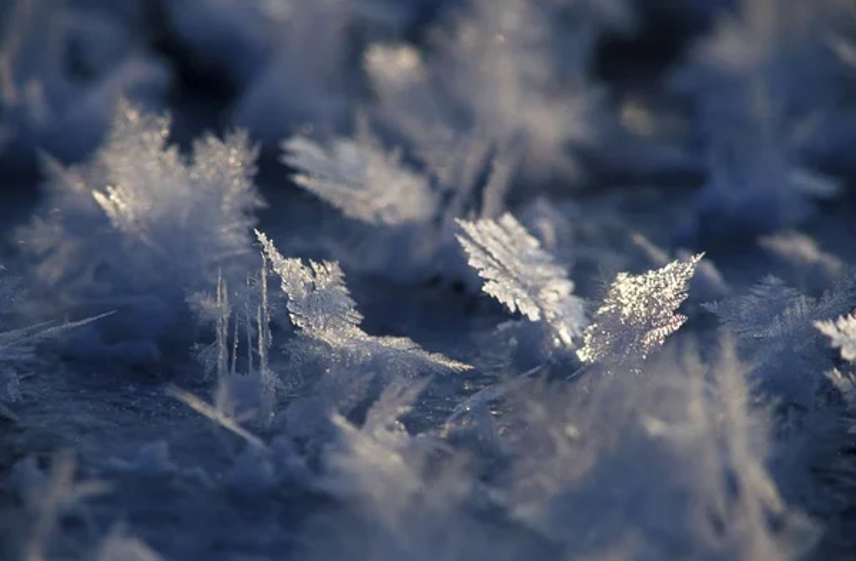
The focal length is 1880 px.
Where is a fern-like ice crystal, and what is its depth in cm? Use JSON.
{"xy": [341, 314], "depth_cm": 13.1}
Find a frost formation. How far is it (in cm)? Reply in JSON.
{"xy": [524, 274], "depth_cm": 13.6}
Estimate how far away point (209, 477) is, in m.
0.124
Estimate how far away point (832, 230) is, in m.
0.172
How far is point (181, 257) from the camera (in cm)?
14.1
